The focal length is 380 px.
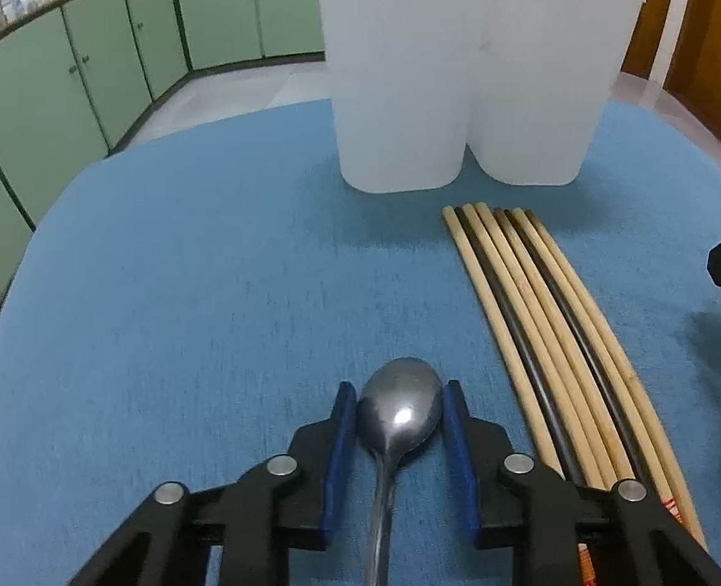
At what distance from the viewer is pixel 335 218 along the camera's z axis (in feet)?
0.589

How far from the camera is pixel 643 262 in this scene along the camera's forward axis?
15.4 centimetres

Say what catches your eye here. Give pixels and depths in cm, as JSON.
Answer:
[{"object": "metal spoon", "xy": [399, 417], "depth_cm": 10.8}, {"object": "blue cloth", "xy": [182, 308], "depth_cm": 15.3}, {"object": "white two-compartment holder", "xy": [461, 79], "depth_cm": 13.6}]

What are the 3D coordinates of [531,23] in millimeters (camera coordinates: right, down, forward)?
(66, -111, 114)

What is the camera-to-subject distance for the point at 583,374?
118 mm

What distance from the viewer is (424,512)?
0.101m

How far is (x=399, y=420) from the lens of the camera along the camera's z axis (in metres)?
0.107

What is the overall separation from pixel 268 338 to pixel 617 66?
0.201 m

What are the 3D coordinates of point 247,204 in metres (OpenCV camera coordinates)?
(-0.060, -0.046, 0.191)

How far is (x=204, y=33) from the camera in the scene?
157.3 centimetres

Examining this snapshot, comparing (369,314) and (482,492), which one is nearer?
(482,492)

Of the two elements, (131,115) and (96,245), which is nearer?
(96,245)

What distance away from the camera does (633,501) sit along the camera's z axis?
0.055 metres

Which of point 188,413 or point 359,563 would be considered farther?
point 188,413

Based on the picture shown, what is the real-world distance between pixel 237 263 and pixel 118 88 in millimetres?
1648

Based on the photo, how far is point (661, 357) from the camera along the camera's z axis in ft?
0.401

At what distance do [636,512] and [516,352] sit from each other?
7.9 centimetres

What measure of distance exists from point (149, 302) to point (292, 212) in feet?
0.269
